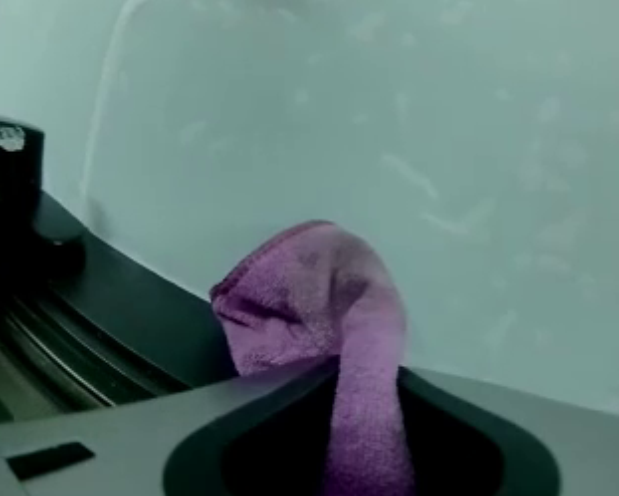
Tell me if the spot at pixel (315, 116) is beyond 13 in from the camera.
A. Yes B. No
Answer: B
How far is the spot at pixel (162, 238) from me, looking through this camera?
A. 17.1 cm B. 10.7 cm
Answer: A
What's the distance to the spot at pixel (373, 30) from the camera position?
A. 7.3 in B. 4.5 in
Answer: B
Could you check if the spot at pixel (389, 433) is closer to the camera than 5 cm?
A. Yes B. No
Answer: B
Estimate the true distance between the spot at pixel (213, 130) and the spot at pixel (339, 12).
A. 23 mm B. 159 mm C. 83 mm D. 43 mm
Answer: C
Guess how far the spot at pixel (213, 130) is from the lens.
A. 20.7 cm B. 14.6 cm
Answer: B
